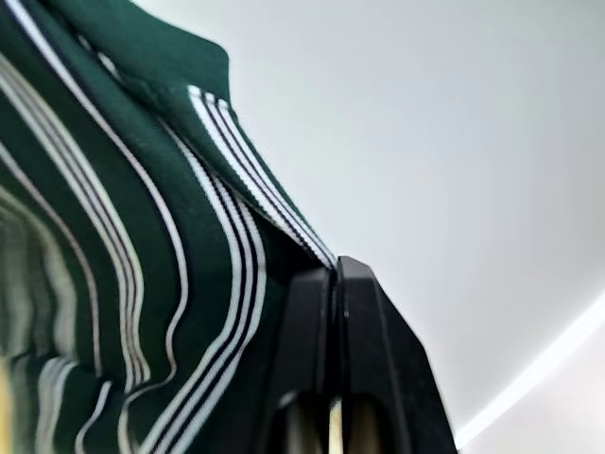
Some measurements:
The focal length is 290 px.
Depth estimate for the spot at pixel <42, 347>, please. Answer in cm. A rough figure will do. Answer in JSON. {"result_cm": 19}
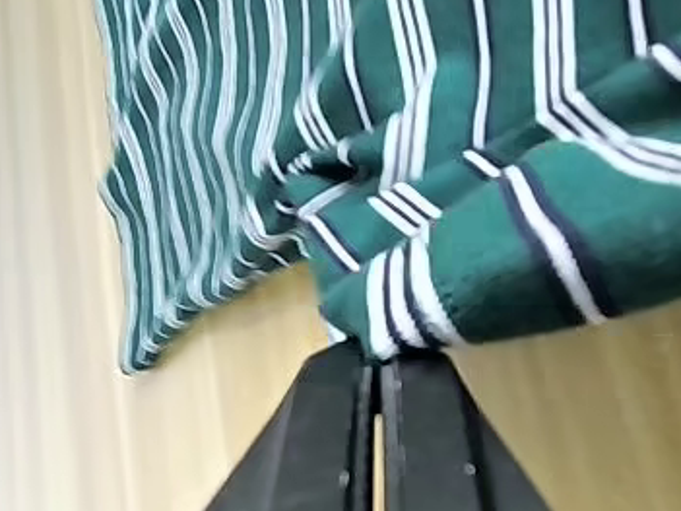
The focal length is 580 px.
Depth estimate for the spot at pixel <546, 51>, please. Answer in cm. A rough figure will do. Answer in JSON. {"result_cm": 12}
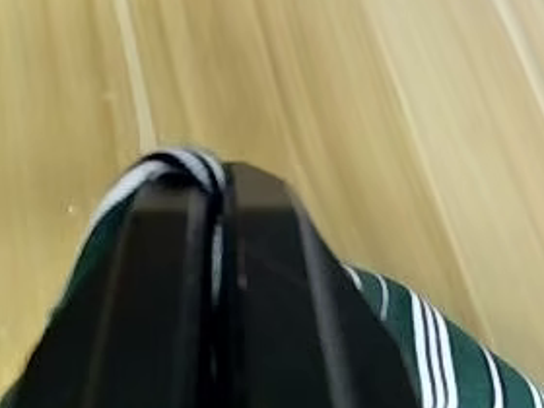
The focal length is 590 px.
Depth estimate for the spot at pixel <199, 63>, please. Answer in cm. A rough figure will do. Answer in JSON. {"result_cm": 25}
